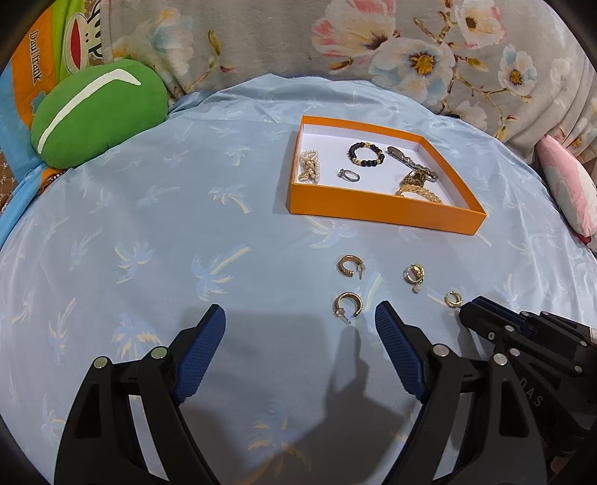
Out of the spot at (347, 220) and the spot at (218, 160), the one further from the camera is the spot at (218, 160).
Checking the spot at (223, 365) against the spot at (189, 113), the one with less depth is the spot at (223, 365).
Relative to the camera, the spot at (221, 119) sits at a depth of 14.1 inches.
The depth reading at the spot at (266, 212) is 7.9 inches.
